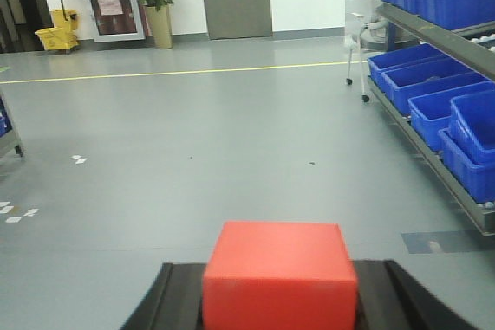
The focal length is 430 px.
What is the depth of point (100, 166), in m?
2.496
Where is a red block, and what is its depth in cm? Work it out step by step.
Position in the image: (280, 287)
Edges: (203, 309), (354, 309)
Size in the image = 354 − 203 = 151 px
Physical size ≈ 3.3 cm
Distance from the camera = focal length × physical size / size in the image = 430 × 3.3 / 151 = 9.4 cm
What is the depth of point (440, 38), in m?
1.748
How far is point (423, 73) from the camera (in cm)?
249.1
